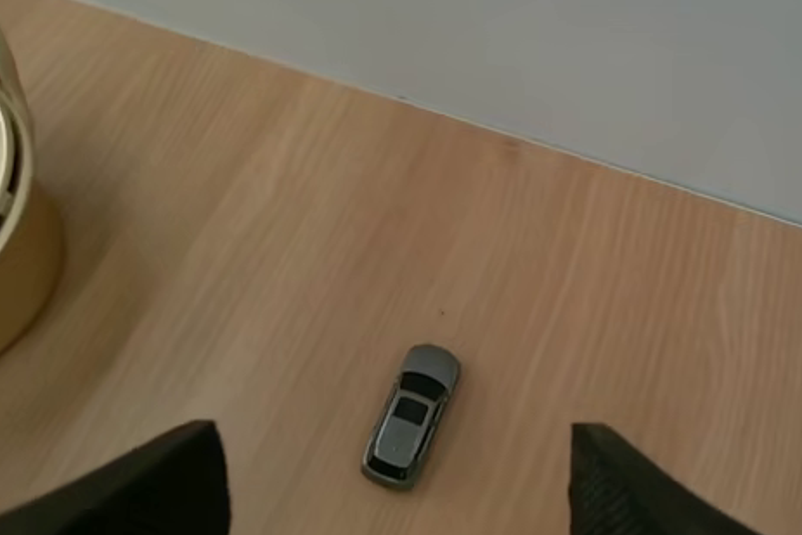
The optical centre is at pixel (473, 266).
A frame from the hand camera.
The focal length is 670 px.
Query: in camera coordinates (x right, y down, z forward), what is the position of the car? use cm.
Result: (-3.3, 7.8, 28.7)
